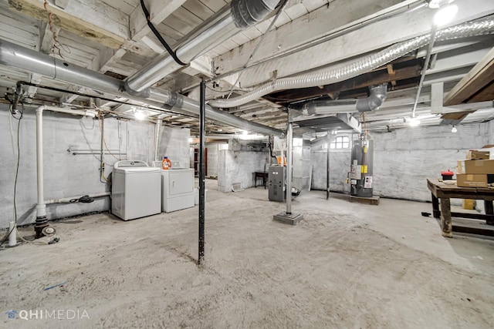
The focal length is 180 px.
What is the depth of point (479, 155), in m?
2.820
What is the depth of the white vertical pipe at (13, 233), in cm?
232.2
